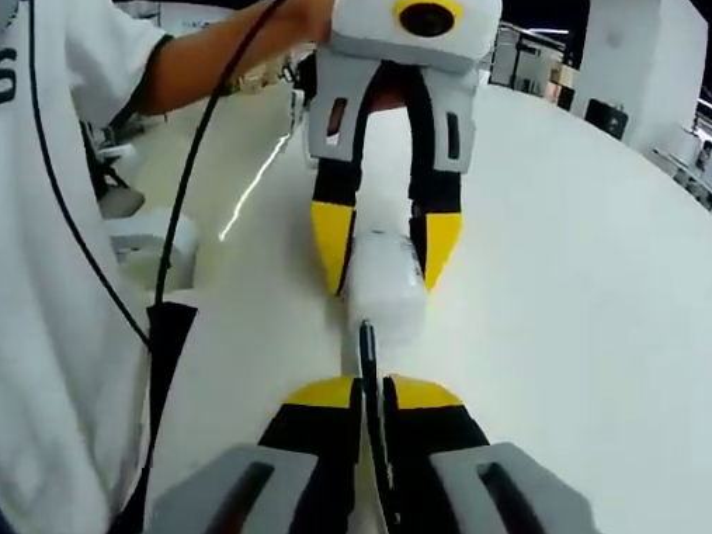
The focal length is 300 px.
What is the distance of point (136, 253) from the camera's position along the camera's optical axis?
0.377 m

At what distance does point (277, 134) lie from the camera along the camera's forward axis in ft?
8.939

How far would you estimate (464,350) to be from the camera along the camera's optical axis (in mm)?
151

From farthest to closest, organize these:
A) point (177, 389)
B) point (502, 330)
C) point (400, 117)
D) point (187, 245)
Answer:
point (400, 117) → point (187, 245) → point (502, 330) → point (177, 389)

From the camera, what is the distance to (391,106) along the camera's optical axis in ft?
0.564

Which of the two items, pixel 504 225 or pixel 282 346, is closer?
pixel 282 346

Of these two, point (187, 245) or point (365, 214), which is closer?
point (365, 214)

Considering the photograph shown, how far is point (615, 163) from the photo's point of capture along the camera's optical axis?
0.491 m

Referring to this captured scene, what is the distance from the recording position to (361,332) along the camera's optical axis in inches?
5.30

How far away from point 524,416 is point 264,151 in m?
2.682

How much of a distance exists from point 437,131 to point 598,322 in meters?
0.176

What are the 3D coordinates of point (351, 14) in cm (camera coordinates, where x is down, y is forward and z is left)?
(-10.6, 9.2, 0.4)

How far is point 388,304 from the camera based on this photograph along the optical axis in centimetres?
13.3

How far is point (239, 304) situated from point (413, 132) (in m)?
0.146

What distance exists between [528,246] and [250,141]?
9.495 feet

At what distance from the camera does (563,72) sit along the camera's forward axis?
2.290 m

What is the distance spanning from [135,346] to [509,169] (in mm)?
497

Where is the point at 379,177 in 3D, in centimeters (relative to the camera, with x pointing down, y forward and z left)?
(-9.3, 30.0, -2.5)

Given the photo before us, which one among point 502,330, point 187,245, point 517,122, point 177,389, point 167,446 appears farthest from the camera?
point 517,122

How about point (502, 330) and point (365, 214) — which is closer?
point (502, 330)

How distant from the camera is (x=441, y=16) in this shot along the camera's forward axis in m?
0.085

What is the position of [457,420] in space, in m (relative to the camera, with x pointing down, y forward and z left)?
(0.046, 0.075, -0.029)

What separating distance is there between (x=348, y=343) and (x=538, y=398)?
0.108 metres
